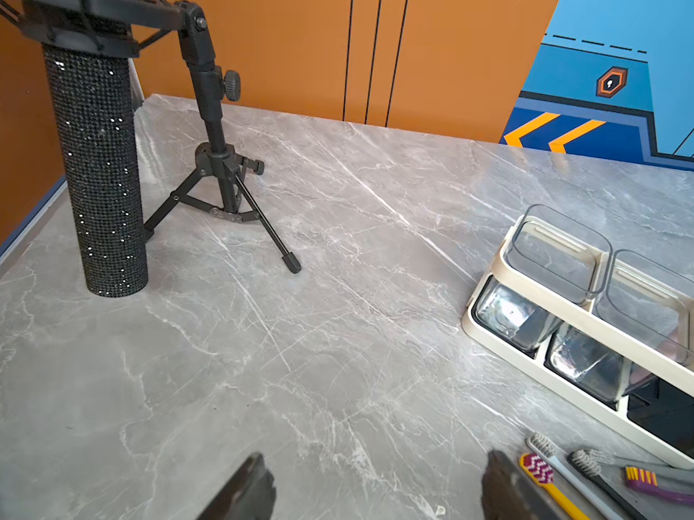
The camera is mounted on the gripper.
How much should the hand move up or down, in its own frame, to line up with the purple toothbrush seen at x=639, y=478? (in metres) Down by 0.187 m.
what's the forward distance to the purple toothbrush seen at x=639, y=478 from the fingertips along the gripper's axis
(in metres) 0.125 m.
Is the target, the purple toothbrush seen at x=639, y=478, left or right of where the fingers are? Right.
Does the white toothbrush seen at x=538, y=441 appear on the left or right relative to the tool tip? Right.
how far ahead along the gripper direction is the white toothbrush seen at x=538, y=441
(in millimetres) 138 mm.
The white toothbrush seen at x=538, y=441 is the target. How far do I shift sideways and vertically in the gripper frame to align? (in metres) Right by 0.132 m, down by 0.161 m.
